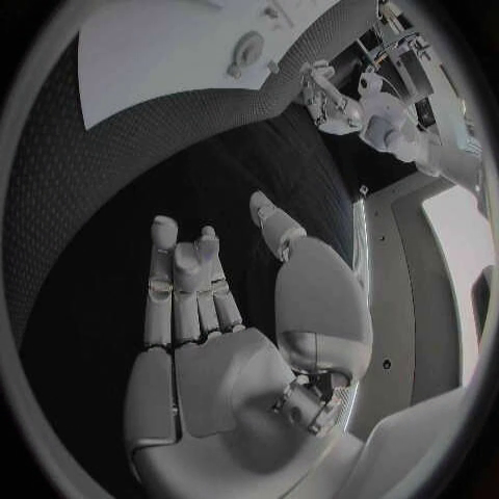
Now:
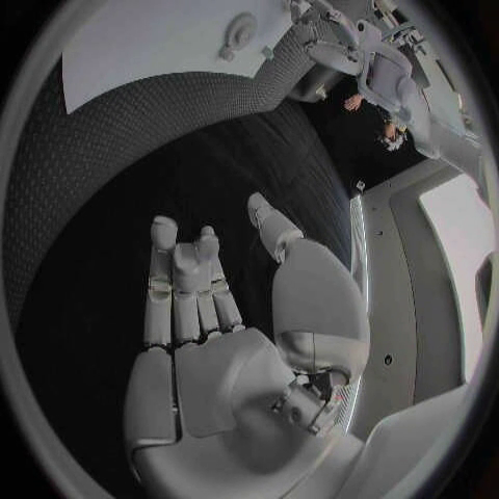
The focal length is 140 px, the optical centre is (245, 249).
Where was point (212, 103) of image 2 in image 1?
[220, 114]
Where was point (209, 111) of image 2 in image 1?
[217, 121]
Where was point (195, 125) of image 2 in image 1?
[204, 134]
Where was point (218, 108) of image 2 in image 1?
[226, 118]
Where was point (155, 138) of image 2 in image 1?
[167, 148]
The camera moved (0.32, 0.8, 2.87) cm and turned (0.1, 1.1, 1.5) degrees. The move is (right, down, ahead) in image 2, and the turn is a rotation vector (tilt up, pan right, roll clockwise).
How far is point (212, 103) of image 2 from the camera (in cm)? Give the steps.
Same point in image 1: (220, 114)
Lens distortion: too large to triangulate
Depth ≈ 26.5 cm
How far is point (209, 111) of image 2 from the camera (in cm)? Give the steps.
Same point in image 1: (217, 121)
Lens distortion: too large to triangulate
Depth ≈ 28.6 cm
